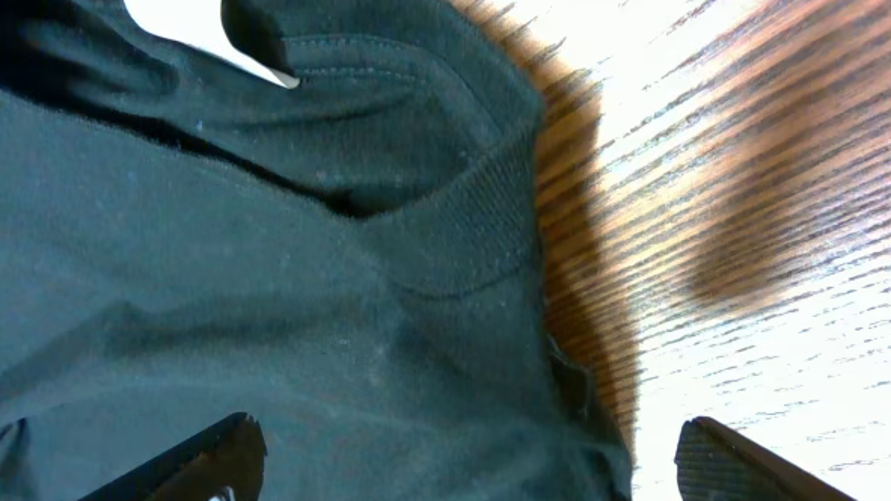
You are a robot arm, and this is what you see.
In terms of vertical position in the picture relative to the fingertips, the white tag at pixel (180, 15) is further up.
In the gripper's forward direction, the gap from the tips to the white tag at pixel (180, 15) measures 5.8 centimetres.
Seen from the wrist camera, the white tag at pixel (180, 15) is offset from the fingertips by 7.0 centimetres left.
